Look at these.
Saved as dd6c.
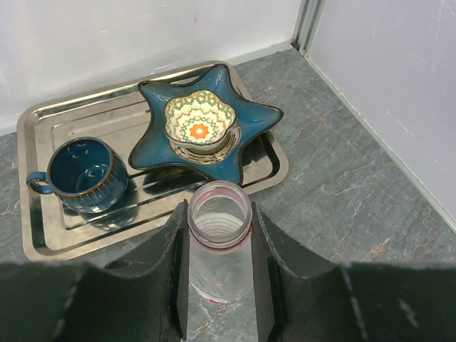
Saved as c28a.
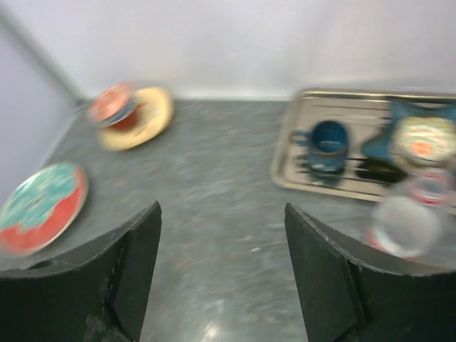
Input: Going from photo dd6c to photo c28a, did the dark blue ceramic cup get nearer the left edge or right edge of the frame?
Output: right edge
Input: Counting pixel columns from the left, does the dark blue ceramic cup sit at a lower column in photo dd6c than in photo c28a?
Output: yes
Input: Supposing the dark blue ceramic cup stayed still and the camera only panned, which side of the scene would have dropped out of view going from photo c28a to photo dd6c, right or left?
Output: left
